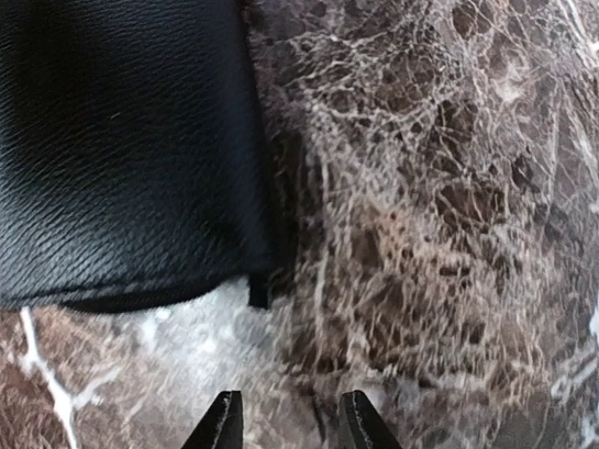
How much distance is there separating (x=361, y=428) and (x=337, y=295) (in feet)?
0.15

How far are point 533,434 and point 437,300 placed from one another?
0.07 m

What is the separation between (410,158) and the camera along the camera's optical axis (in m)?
0.11

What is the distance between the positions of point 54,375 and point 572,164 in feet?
0.72

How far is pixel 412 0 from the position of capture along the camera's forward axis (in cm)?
11.0

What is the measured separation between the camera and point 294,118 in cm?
11.7

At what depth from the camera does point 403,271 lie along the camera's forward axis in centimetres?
11.1

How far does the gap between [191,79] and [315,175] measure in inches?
1.85

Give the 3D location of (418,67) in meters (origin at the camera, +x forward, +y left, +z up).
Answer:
(0.110, -0.039, 0.050)

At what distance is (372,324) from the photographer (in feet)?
0.37

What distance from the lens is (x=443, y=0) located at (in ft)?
0.36

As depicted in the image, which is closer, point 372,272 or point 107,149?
point 107,149

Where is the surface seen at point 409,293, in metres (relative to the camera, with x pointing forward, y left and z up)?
(0.110, -0.034, -0.021)

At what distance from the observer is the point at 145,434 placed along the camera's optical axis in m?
0.12

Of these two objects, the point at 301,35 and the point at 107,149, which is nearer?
the point at 107,149

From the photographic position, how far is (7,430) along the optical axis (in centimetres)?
14.2

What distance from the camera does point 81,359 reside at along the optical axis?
5.14 inches

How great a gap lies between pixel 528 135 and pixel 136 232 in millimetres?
120

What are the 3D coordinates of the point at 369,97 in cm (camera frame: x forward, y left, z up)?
(11.3, -2.2, 4.0)

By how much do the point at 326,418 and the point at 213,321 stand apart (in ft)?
0.17
